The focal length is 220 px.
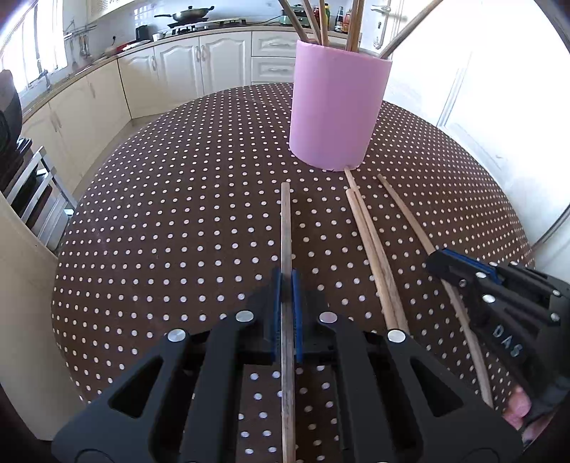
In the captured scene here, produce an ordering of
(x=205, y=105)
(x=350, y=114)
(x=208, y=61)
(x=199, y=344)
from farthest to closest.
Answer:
(x=208, y=61) > (x=205, y=105) > (x=350, y=114) > (x=199, y=344)

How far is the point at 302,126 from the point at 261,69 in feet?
5.29

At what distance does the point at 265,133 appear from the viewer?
225 mm

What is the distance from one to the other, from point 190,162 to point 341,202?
0.14 meters

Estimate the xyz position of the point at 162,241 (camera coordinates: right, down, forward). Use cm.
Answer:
(-8.6, 1.5, 13.4)

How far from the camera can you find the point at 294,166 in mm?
192

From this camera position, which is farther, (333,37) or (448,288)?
(333,37)

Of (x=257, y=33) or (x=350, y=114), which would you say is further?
(x=257, y=33)

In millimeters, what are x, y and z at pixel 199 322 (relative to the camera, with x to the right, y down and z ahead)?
(-49, 57, 105)

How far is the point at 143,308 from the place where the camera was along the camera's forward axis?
0.10 meters

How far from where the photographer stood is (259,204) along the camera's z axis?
0.16 m

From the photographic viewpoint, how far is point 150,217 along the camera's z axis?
0.478ft

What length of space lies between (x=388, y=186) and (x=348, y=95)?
90 mm

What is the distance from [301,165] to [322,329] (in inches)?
5.94

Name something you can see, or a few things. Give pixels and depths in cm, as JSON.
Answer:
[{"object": "dotted table", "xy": [178, 214], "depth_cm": 15.0}, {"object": "pink holder", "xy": [338, 107], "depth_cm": 14.6}]

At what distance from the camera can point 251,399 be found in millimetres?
83

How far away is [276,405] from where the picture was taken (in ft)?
0.27

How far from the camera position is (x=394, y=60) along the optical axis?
0.51 metres
